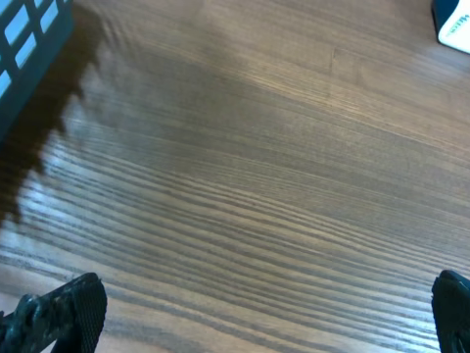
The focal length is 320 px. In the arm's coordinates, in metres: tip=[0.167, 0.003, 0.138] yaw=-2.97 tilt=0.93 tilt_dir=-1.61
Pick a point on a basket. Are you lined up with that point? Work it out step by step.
Basket: pixel (13, 32)
Going straight down, the gripper lands at: (209, 310)
Error right in the picture: about -0.144 m
Error up in the picture: about 0.152 m
Picture right, in the arm's axes = (cos(yaw), sin(yaw)) = (cos(-2.97), sin(-2.97)) = (-0.985, -0.171)
Picture up, in the arm's axes = (-sin(yaw), cos(yaw)) = (0.171, -0.985)
Move = error right * picture right + error up * picture up = -0.144 * (-0.985, -0.171) + 0.152 * (0.171, -0.985) = (0.168, -0.125) m
Goal = tip + move = (0.167, 0.003) + (0.168, -0.125) = (0.335, -0.122) m
Length of the move = sqrt(0.168^2 + (-0.125)^2) = 0.209 m
Lined up (within 0.02 m)? 0.209 >= 0.02, so no
